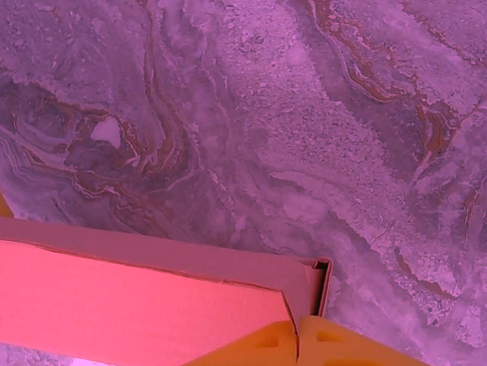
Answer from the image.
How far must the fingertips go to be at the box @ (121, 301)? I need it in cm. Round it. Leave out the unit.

5

